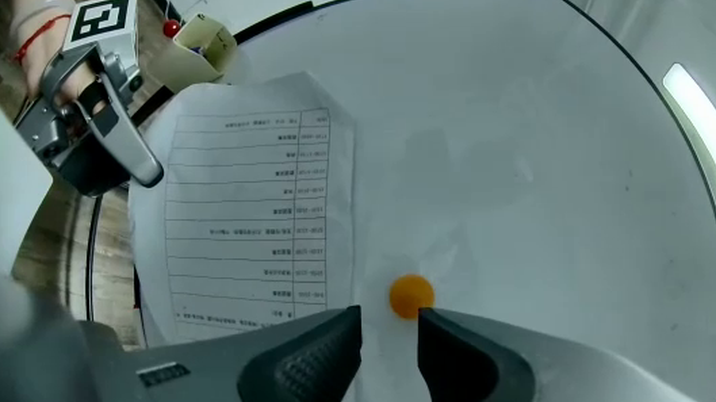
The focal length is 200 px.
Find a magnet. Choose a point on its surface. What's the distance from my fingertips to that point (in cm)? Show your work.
Where the fingertips would meet: at (373, 300), depth ≈ 10.7 cm
Magnet: at (412, 294), depth ≈ 12.8 cm
Ahead = object depth − fingertip depth = 12.8 − 10.7 = 2.1 cm
Right of the fingertips ≈ 2.4 cm
Down from the fingertips ≈ 0.7 cm
Distance = √(ahead² + right² + down²) = √(2.1² + 2.4² + 0.7²) = 3.3 cm
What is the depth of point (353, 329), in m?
0.094
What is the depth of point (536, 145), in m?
0.160
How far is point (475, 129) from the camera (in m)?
0.171
